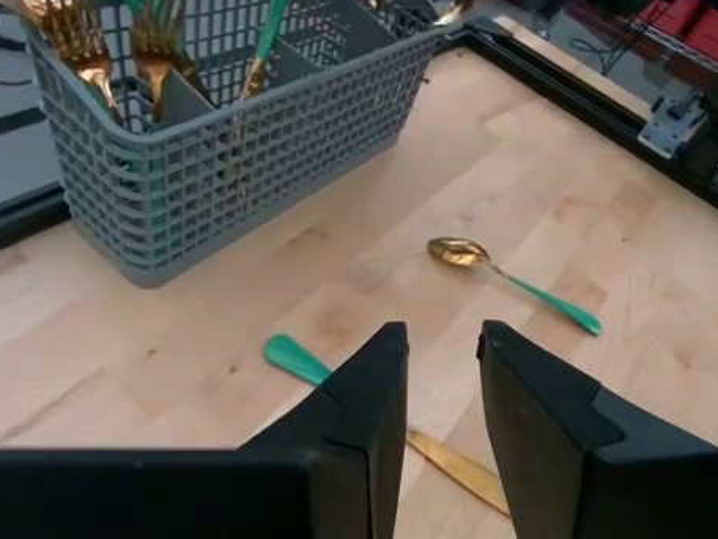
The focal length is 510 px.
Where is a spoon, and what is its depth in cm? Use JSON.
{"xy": [499, 275], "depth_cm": 45.3}
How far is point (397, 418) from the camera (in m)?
0.082
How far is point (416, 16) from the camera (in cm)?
46.0
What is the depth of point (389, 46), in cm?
39.9
